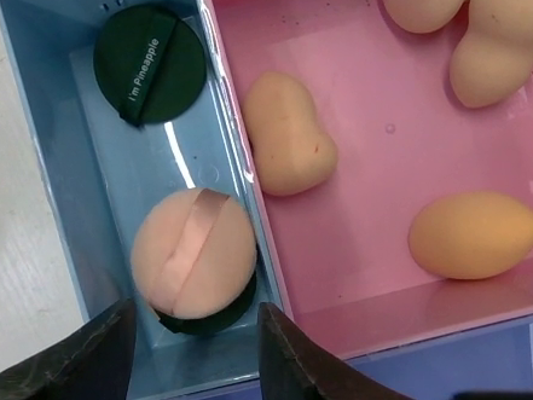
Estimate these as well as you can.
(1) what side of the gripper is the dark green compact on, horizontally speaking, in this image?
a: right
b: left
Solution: b
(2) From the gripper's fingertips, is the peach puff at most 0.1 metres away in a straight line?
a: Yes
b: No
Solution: a
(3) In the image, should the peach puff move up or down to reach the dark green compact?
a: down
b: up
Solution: b
